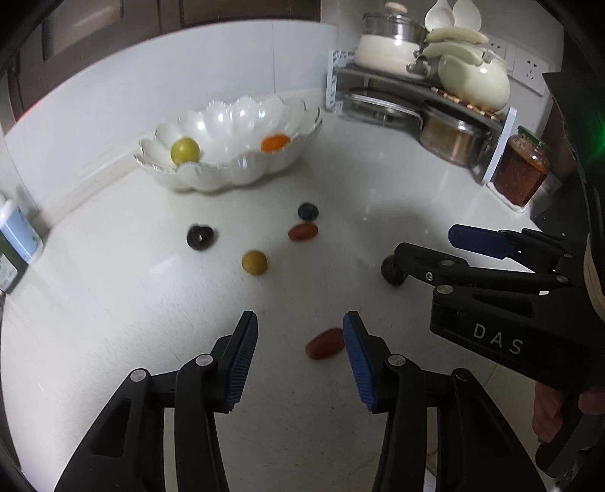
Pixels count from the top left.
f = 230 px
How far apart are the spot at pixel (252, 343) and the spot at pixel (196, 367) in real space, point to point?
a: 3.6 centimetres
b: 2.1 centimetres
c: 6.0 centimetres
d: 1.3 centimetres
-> a
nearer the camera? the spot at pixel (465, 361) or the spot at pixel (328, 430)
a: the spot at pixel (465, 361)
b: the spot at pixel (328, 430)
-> b
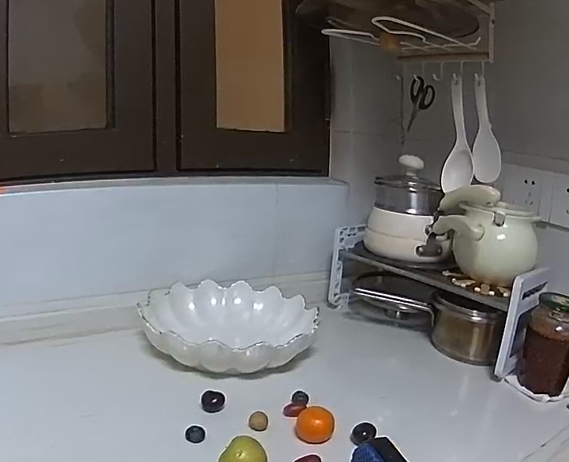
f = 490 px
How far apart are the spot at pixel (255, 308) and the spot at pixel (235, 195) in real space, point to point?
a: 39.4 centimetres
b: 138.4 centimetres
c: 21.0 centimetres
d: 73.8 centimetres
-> c
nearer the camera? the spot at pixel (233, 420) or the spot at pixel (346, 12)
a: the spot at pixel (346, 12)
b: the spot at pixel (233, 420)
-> b
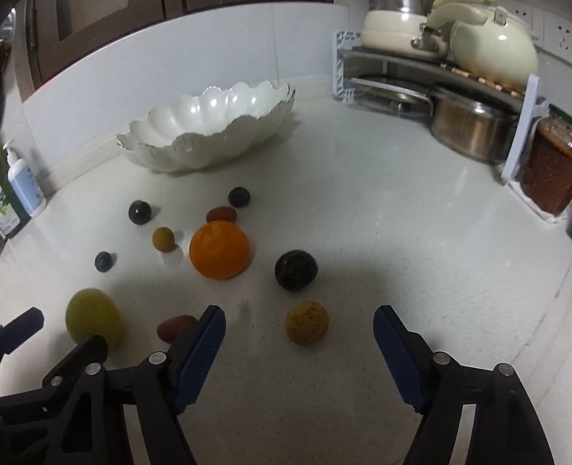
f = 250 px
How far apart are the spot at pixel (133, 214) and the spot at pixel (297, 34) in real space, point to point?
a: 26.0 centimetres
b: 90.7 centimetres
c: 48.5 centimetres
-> c
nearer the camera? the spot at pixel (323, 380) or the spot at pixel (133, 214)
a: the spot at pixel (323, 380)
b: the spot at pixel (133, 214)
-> a
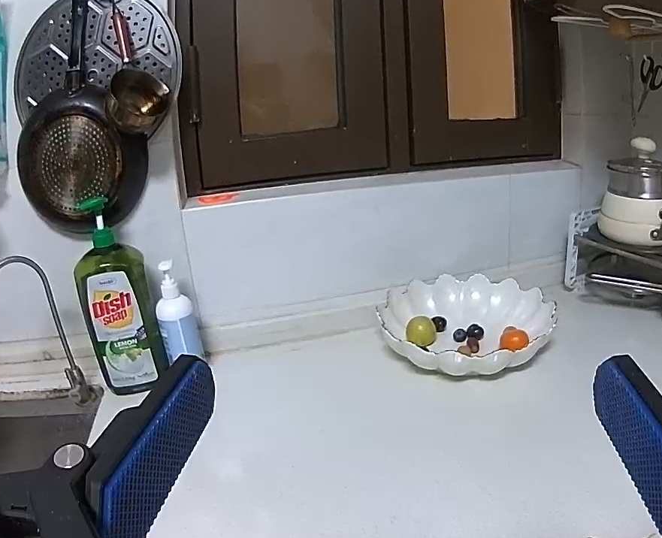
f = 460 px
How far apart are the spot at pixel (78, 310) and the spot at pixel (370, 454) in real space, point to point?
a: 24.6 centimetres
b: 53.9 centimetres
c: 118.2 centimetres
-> b
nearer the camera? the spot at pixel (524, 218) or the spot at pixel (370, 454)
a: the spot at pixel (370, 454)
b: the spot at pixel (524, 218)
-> a
